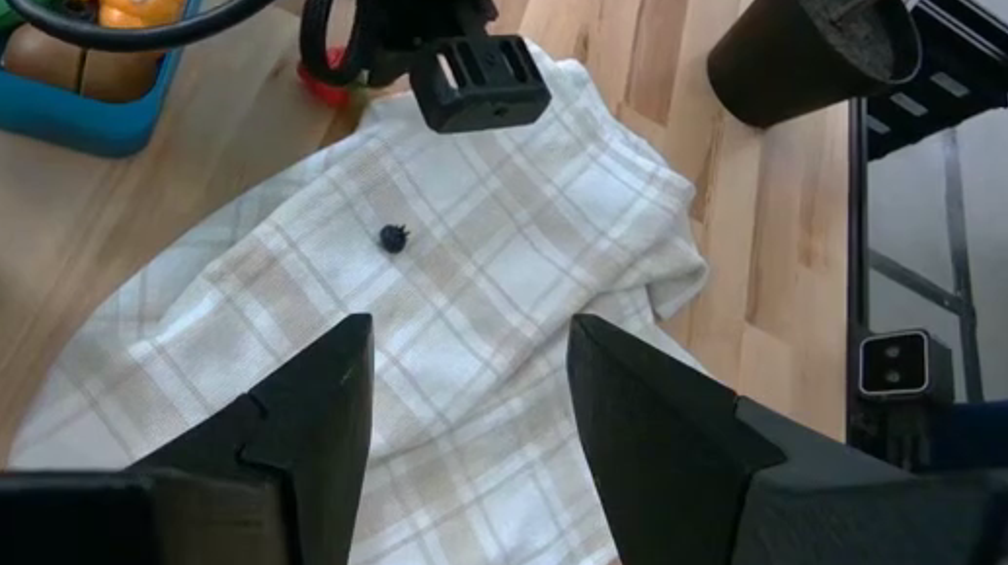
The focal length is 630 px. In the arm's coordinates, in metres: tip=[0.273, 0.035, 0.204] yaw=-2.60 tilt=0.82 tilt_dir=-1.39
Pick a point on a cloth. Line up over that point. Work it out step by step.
Cloth: at (541, 209)
Where the gripper would land: (285, 447)
Gap right in the picture ≈ 0.138 m
Gap up in the picture ≈ 0.139 m
Picture right, in the arm's axes = (cos(yaw), sin(yaw)) = (cos(-2.60), sin(-2.60)) = (-0.857, -0.516)
Picture up, in the arm's axes = (-sin(yaw), cos(yaw)) = (0.516, -0.857)
Move = gap right × picture right + gap up × picture up = 0.138 × (-0.857, -0.516) + 0.139 × (0.516, -0.857) = (-0.047, -0.190) m
Target = tip + move = (0.273, 0.035) + (-0.047, -0.190) = (0.226, -0.155) m
Length of the move = √((-0.047)² + (-0.190)²) = 0.196 m
Already lined up (within 0.02 m)? 0.196 ≥ 0.02, so no
